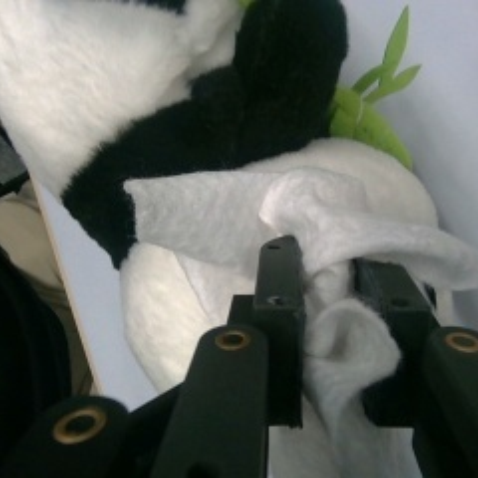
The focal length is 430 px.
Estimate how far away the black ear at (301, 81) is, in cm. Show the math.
Actual size ~ 3.2 cm
Edges: (241, 81), (335, 81)
Apparent size = 335 - 241 = 94 px
Depth = focal length * actual size / apparent size = 430 * 3.2 / 94 = 14.6 cm
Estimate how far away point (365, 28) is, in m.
0.275
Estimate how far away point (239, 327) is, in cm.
7.3
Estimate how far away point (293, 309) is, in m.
0.075
